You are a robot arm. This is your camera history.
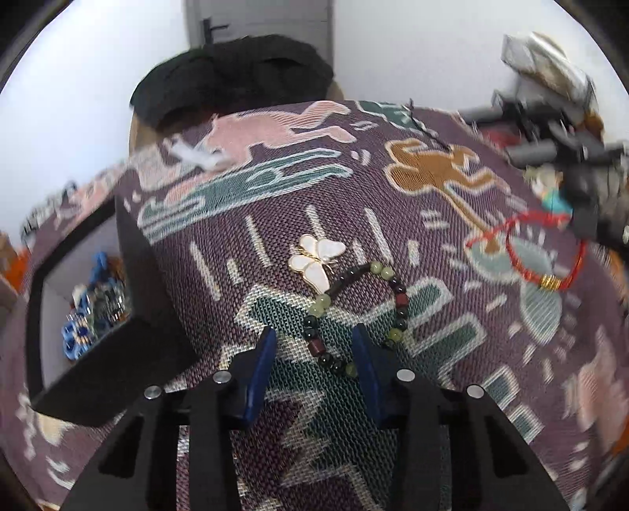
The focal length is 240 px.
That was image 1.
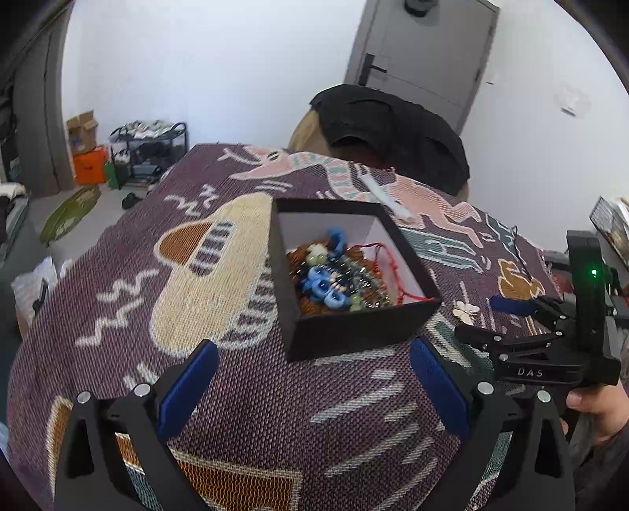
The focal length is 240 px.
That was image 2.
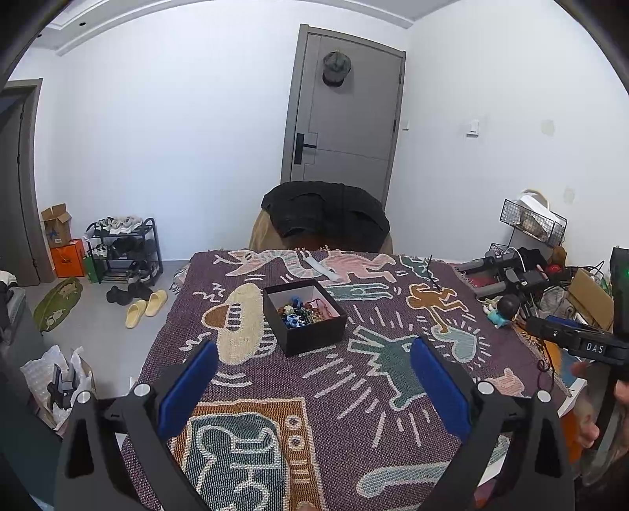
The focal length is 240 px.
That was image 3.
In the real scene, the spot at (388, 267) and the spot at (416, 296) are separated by fourteen centimetres, point to point.
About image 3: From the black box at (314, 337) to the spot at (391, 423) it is eighteen centimetres.
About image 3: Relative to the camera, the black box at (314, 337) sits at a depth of thirty-seven centimetres.
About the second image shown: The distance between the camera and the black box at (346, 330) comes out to fourteen centimetres.
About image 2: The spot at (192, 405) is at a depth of eight centimetres.
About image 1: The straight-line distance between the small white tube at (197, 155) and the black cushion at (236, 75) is thirty-one centimetres.
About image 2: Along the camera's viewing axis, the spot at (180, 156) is one hundred forty-three centimetres out.
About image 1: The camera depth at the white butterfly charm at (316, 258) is sixteen centimetres.
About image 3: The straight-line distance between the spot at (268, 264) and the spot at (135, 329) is one hundred twenty-six centimetres.
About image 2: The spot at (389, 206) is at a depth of thirty-four centimetres.
